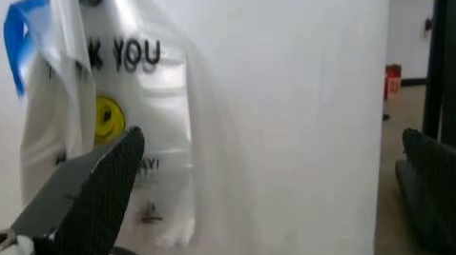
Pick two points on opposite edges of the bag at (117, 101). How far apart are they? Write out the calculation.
Physical size ~ 23.3 cm
Edges: (27, 104), (187, 100)
Size in pixels = sqrt((187 - 27)**2 + (104 - 100)**2) = 160 px
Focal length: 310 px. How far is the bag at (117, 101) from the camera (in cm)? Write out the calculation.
Distance = focal length * physical size / size in pixels = 310 * 23.3 / 160 = 45.1 cm
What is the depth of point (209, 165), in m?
0.585
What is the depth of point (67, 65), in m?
0.435
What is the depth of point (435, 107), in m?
0.966
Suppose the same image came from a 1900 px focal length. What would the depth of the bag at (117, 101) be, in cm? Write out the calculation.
Distance = focal length * physical size / size in pixels = 1900 * 23.3 / 160 = 276.7 cm
